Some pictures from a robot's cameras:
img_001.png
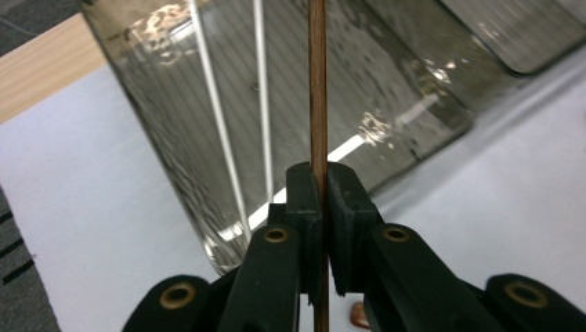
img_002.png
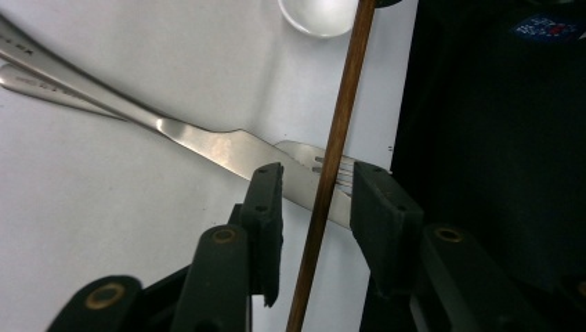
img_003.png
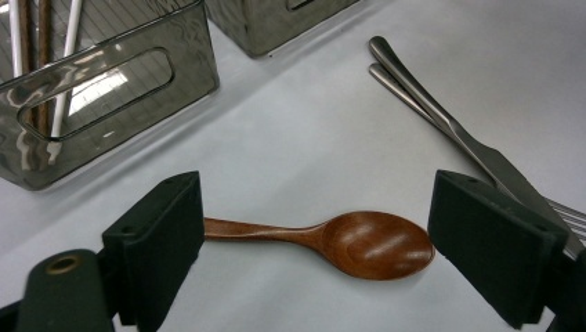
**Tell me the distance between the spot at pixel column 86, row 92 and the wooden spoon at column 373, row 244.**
about 0.236 m

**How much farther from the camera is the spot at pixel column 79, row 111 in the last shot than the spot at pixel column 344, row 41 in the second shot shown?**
0.051 m

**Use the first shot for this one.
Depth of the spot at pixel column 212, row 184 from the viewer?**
about 0.233 m

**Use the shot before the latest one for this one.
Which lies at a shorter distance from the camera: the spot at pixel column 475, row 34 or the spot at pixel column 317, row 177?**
the spot at pixel column 317, row 177

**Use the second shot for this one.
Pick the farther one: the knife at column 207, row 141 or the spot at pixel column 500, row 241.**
the spot at pixel column 500, row 241

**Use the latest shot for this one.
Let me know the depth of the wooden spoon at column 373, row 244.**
about 0.179 m

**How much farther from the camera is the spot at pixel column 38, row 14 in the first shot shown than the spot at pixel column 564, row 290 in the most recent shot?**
1.077 m

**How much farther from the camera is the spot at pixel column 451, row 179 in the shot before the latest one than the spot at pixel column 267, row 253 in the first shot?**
0.133 m

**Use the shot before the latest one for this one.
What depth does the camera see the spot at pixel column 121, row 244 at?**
about 0.149 m

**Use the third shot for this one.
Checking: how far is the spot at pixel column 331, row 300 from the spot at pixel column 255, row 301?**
about 0.045 m

